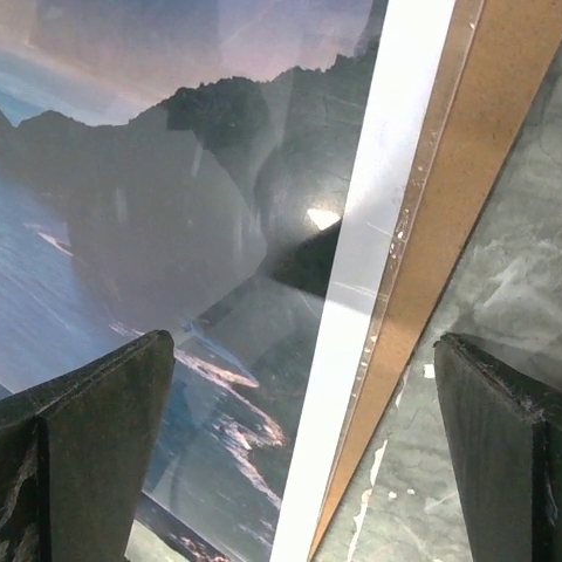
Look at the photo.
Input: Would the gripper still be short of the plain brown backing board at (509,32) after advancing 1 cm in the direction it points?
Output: yep
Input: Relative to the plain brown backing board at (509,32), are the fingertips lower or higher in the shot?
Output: lower
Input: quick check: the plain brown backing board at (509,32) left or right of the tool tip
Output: right
